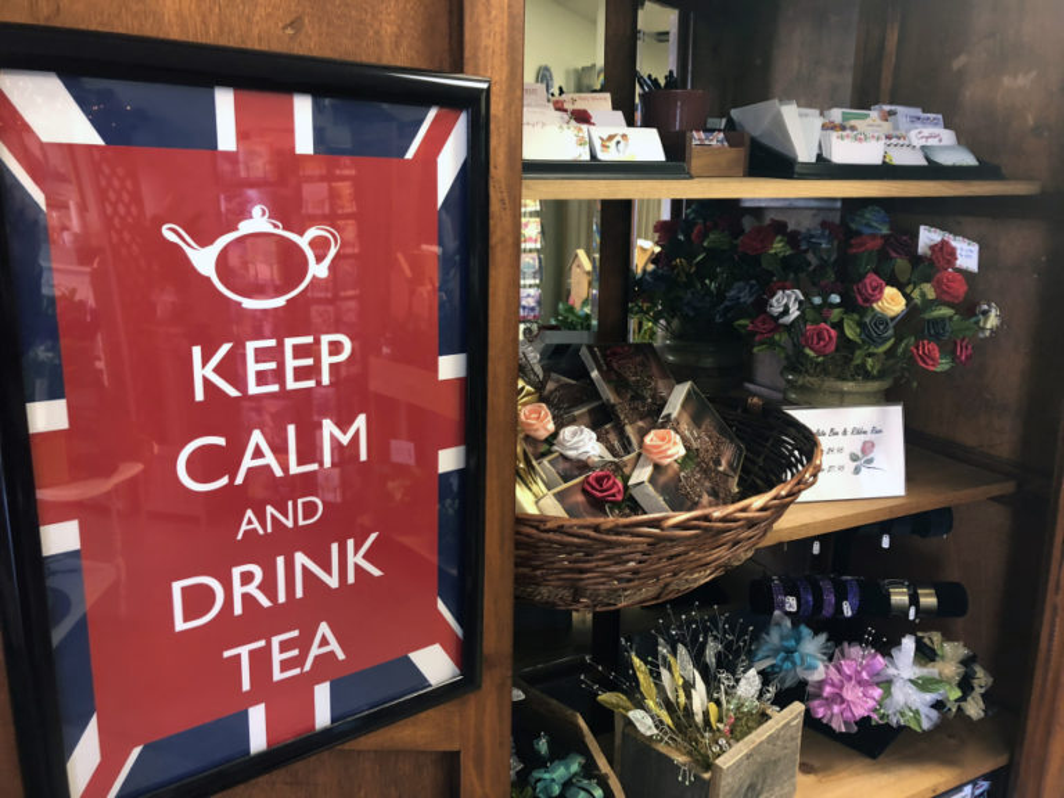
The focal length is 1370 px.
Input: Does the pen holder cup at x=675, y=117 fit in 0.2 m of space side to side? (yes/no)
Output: yes
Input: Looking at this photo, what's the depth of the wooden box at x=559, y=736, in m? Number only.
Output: 1.78
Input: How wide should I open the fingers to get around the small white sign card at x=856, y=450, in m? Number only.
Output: 0.18
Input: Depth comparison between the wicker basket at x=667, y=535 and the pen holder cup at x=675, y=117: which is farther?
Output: pen holder cup
